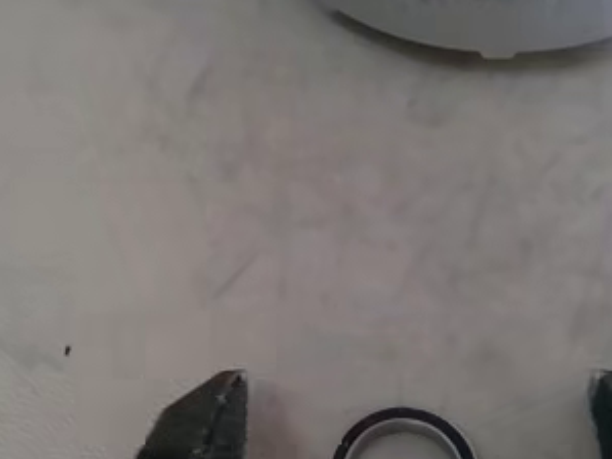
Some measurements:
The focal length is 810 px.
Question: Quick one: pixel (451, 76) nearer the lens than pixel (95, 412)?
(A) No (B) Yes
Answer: (A)

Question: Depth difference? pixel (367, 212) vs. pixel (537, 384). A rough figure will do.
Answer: 2 cm

